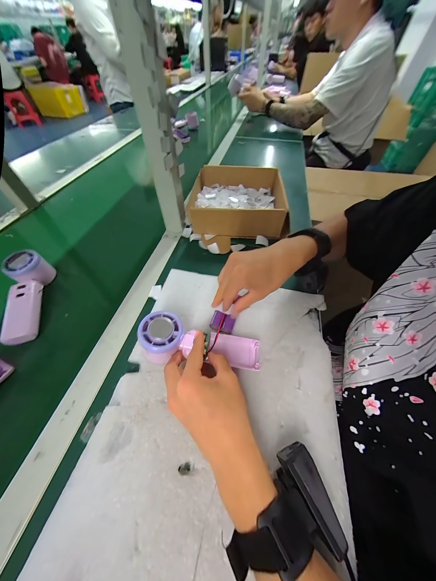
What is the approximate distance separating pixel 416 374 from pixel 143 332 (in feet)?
0.942

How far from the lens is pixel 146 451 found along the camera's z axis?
227mm

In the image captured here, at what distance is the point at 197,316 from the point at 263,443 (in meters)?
0.185

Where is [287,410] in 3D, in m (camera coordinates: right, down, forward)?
(0.086, 0.148, 0.251)

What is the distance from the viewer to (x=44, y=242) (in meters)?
0.602

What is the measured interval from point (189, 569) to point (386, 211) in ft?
1.441

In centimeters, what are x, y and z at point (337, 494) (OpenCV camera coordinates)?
(12.2, 20.9, 21.2)

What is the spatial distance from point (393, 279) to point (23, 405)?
1.898 ft

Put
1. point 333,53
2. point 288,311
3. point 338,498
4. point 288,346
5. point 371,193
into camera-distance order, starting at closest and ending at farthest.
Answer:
point 338,498 < point 288,346 < point 288,311 < point 371,193 < point 333,53

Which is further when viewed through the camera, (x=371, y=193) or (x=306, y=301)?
(x=371, y=193)

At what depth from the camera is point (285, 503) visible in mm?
174

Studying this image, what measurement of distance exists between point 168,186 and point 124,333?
284mm

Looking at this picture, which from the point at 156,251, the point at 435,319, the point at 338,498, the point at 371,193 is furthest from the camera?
the point at 371,193

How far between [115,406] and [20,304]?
241 mm

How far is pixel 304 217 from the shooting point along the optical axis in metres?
0.515

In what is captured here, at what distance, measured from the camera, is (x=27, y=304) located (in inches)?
12.78

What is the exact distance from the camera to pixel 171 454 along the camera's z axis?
22.7 cm

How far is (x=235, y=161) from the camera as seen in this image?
2.970 ft

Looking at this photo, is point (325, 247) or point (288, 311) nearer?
point (325, 247)

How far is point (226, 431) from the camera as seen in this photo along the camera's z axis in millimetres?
188

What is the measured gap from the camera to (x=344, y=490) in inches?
8.40

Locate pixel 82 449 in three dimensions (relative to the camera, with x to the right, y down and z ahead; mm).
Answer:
(-157, 183, 233)

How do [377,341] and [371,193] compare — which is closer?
[377,341]
